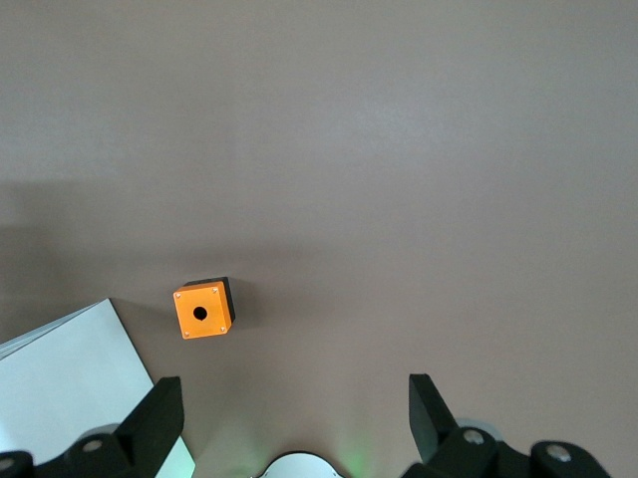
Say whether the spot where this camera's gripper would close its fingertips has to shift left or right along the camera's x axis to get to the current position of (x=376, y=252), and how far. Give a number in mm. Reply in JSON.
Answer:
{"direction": "right", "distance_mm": 102}

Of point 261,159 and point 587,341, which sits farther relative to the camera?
point 587,341

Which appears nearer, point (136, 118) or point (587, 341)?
point (136, 118)

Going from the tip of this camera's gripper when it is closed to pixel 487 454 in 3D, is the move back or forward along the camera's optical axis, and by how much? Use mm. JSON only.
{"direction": "back", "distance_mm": 67}

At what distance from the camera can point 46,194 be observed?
631 mm

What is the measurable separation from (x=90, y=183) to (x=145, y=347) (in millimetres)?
293

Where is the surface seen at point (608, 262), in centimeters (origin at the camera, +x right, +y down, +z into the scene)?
(48.0, 3.7, 63.8)

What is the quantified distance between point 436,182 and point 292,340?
359 mm

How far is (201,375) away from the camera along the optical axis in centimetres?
68.5

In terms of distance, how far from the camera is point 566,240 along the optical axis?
2.074 feet

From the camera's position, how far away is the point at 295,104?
0.602 metres

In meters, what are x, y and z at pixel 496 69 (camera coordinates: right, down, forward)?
(0.270, -0.263, 0.587)

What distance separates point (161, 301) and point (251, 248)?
0.602 ft

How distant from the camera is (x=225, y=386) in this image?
0.689 m

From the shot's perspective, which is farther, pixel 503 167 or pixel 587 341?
pixel 587 341

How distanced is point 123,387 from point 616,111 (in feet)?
2.893

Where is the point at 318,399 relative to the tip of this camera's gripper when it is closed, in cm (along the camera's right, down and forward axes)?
(0.6, 22.7, 52.7)

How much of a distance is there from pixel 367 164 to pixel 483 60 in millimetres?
236

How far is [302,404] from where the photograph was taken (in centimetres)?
69.3

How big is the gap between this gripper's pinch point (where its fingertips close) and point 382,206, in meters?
0.490

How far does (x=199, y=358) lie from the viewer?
679 millimetres

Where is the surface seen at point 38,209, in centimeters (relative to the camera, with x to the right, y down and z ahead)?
(-47.1, -5.2, 63.6)

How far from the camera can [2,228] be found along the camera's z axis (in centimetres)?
64.2

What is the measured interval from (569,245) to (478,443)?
65.1 cm

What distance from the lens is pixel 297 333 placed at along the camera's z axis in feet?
2.194
